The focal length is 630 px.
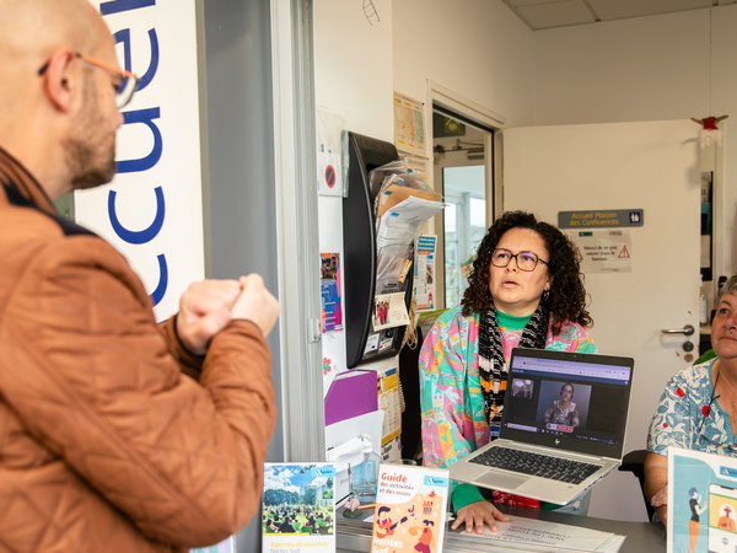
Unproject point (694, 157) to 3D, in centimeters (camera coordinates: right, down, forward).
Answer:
(182, -66, 345)

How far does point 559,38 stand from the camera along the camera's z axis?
427 cm

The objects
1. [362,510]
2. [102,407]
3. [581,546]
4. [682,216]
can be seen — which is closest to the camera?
[102,407]

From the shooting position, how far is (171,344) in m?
0.79

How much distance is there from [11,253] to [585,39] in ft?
14.3

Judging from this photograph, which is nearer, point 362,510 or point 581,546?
point 581,546

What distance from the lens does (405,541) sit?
49.4 inches

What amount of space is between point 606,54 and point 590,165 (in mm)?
1024

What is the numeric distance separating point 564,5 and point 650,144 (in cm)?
105

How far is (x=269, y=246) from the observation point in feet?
4.84

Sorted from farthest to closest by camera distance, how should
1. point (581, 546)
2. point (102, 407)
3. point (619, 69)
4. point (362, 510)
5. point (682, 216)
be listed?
point (619, 69), point (682, 216), point (362, 510), point (581, 546), point (102, 407)

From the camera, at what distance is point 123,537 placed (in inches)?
25.1

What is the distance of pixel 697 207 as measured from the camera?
3435mm

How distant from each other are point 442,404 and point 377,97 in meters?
0.96

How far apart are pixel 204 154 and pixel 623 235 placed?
2.92 m

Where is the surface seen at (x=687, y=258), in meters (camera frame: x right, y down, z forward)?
(1.78, -0.10, 3.45)

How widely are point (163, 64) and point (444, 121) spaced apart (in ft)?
9.93

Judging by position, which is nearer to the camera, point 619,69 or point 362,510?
point 362,510

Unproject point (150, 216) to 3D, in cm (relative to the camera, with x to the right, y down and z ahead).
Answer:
(-45, -12, 133)

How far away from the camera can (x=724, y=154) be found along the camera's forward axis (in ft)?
12.6

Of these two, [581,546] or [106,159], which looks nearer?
[106,159]

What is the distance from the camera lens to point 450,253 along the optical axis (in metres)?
4.97

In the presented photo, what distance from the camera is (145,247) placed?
1344mm
